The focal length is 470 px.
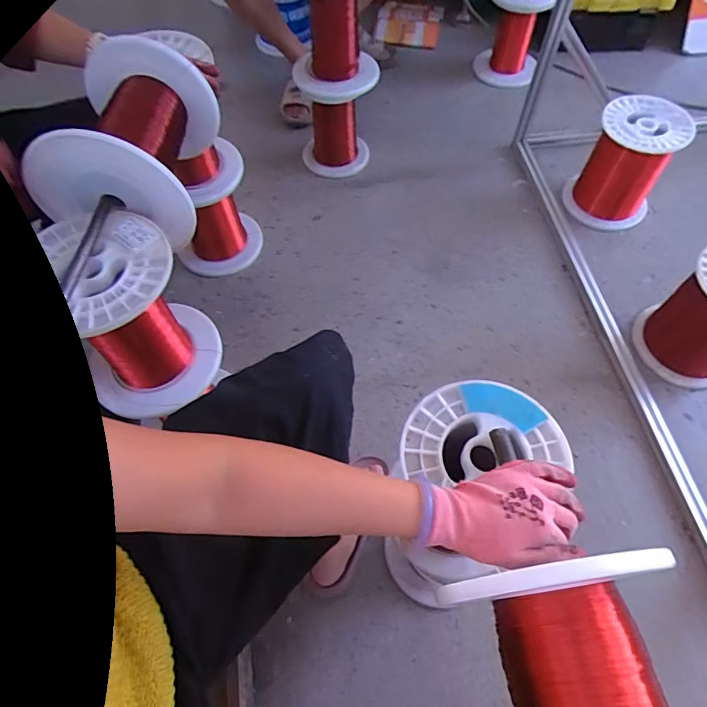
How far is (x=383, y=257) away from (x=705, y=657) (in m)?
0.972

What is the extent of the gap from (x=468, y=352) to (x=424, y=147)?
0.719 meters

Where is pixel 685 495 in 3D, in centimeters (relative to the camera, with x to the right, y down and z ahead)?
(62.3, 26.6, 88.7)

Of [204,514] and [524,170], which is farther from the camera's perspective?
[524,170]

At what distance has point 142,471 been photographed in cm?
33.1

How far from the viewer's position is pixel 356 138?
1.356 meters

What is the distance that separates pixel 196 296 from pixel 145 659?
87.1 cm

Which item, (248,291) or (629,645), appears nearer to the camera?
(629,645)

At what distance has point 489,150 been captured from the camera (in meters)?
1.337

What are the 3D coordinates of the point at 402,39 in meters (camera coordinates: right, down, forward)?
(0.164, -1.062, 1.600)

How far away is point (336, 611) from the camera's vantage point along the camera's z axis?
80.4 centimetres

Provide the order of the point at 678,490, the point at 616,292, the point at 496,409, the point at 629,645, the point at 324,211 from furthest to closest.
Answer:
the point at 324,211 → the point at 616,292 → the point at 678,490 → the point at 496,409 → the point at 629,645

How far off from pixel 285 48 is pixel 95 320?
126.6cm

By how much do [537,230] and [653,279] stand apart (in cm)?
29.6

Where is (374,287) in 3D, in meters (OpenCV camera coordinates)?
(0.051, -0.159, 1.129)

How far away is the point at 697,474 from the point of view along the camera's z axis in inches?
35.98

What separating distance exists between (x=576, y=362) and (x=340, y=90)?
2.720 feet

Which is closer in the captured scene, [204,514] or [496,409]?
[204,514]

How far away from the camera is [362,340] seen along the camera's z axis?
1.057 m

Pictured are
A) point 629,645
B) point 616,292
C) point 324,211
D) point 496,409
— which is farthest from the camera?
point 324,211

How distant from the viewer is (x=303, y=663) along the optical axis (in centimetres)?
76.4

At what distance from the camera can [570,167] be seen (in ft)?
4.233

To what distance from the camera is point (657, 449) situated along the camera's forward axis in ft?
3.043
